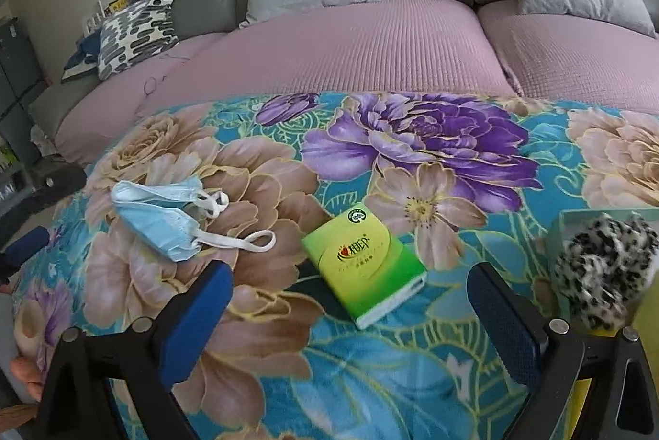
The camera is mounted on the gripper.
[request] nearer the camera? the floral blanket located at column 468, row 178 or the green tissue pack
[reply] the green tissue pack
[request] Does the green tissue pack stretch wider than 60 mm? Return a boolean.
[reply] false
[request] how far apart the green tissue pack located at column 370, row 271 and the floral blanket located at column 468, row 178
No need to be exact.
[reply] 109 mm
